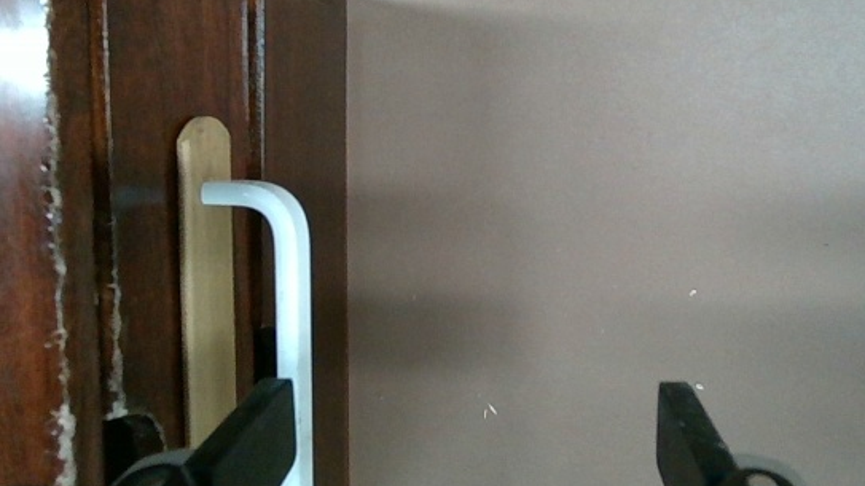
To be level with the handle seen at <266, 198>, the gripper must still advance 3.5 centimetres.
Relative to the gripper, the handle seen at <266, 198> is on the left.
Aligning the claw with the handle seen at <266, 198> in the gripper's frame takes 6.8 centimetres left and 5.4 centimetres up.
